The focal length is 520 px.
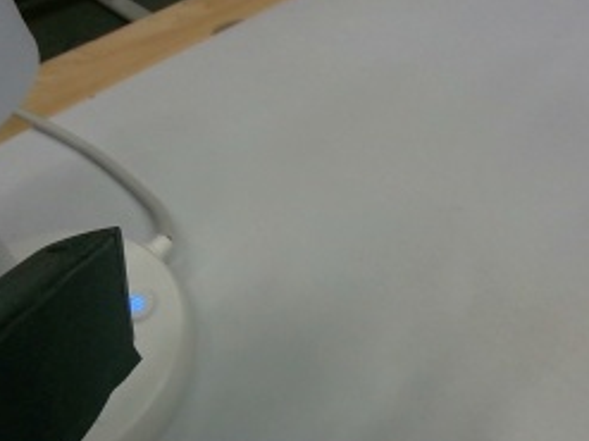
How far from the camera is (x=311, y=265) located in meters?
0.265

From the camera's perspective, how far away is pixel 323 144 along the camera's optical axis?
0.329 metres

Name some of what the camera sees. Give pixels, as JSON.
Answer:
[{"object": "lit blue button", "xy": [139, 303]}]

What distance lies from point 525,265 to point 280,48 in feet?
0.827

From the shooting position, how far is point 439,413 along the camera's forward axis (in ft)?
0.693

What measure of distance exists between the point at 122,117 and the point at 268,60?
0.383ft

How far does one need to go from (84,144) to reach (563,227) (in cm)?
28.9

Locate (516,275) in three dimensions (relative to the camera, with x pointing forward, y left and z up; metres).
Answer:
(0.257, -0.114, -0.028)

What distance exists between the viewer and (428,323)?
0.789 ft

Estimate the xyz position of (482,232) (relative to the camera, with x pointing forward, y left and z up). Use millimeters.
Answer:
(278, -104, -7)

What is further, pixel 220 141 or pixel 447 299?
pixel 220 141

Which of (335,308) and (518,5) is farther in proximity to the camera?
(518,5)

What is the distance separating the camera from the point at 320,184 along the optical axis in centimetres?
30.5

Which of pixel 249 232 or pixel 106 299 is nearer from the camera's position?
pixel 106 299

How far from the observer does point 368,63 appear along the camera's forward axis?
15.48 inches

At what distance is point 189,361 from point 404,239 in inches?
5.05

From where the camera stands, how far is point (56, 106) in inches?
15.08

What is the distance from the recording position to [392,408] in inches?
8.41
